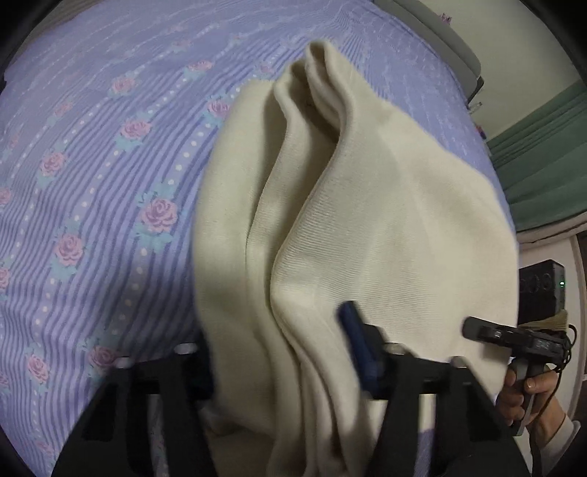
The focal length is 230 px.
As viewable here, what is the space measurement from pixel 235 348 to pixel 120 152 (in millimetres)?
133

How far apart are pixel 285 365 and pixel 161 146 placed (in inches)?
5.53

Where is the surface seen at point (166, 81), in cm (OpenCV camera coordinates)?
(-10.2, -13.7, 12.4)

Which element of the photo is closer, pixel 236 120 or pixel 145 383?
pixel 145 383

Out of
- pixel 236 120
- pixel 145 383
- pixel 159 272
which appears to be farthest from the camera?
pixel 236 120

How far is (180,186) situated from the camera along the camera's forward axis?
0.115 m

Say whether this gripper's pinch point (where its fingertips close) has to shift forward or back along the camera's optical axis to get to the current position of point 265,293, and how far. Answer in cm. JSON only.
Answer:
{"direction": "back", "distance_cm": 3.5}

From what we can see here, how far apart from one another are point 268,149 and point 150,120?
0.089 m

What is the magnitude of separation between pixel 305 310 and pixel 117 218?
11.0cm

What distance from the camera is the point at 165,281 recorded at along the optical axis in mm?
100

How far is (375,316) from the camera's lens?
11.4 centimetres

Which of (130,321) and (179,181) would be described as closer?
(130,321)

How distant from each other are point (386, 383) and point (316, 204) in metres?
0.072

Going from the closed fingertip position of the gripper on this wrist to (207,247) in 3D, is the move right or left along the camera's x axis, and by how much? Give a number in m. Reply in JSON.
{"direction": "left", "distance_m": 0.038}

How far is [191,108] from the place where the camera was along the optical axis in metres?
0.128

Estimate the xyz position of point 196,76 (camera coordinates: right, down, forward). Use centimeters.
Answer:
(-8.1, -14.6, 13.6)

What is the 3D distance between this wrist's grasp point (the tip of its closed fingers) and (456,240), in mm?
140

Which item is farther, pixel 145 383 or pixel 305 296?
pixel 305 296

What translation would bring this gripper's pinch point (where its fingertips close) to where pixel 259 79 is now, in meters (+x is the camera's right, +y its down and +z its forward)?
(-0.031, -0.195, 0.036)

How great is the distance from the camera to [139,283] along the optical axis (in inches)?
3.68

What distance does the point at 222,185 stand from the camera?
10.7 cm

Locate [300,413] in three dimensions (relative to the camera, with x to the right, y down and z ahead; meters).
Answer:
(0.003, 0.067, 0.075)

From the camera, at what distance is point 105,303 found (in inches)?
3.24

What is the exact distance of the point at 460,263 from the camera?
0.480 feet

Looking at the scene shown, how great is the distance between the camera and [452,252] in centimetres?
14.5

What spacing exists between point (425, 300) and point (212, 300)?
0.413ft

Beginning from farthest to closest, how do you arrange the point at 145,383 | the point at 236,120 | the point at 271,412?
the point at 236,120 → the point at 271,412 → the point at 145,383
